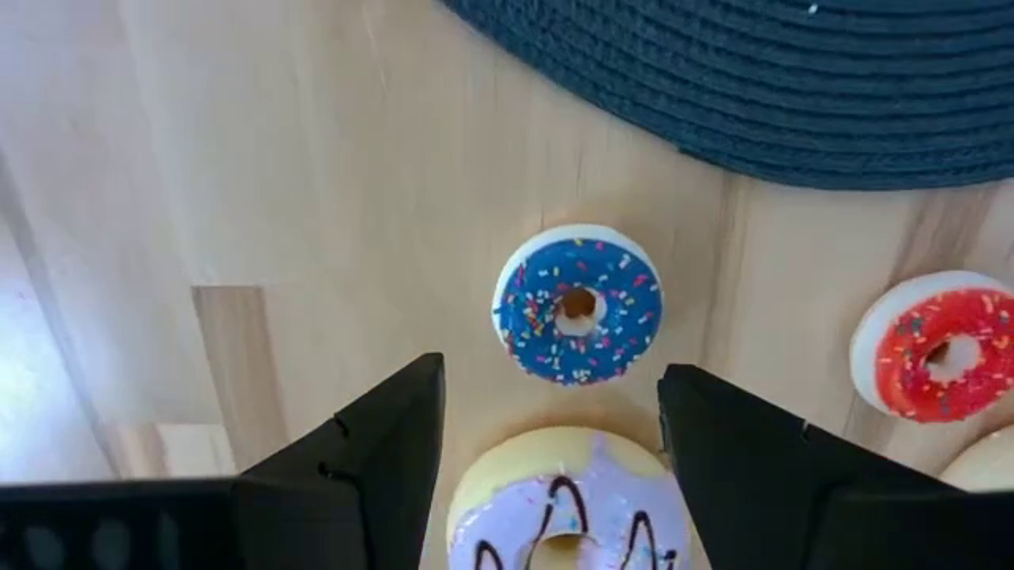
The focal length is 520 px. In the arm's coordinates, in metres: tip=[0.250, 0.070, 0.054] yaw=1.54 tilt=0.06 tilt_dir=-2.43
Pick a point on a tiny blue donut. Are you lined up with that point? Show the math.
Tiny blue donut: at (579, 290)
Spot straight below the gripper: (553, 320)
Offset right in the picture ≈ 0.008 m
Offset up in the picture ≈ 0.007 m
Picture right, in the arm's axes = (cos(yaw), sin(yaw)) = (cos(1.54), sin(1.54)) = (0.031, 1.000)
Picture up, in the arm's axes = (-sin(yaw), cos(yaw)) = (-1.000, 0.031)
Move = offset right × picture right + offset up × picture up = 0.008 × (0.031, 1.000) + 0.007 × (-1.000, 0.031) = (-0.007, 0.008) m
New position = tip + move = (0.250, 0.070) + (-0.007, 0.008) = (0.243, 0.078) m
Distance to move = √((-0.007)² + 0.008²) = 0.011 m
Lined up (within 0.02 m)? 0.011 < 0.02, so yes
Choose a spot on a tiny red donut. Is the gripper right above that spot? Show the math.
Tiny red donut: at (930, 357)
Spot straight below the gripper: (553, 320)
Offset right in the picture ≈ 0.118 m
Offset up in the picture ≈ -0.015 m
Picture right, in the arm's axes = (cos(yaw), sin(yaw)) = (cos(1.54), sin(1.54)) = (0.031, 1.000)
Picture up, in the arm's axes = (-sin(yaw), cos(yaw)) = (-1.000, 0.031)
Move = offset right × picture right + offset up × picture up = 0.118 × (0.031, 1.000) + (-0.015) × (-1.000, 0.031) = (0.019, 0.118) m
New position = tip + move = (0.250, 0.070) + (0.019, 0.118) = (0.269, 0.188) m
Distance to move = √(0.019² + 0.118²) = 0.120 m
Lined up (within 0.02 m)? 0.120 ≥ 0.02, so no
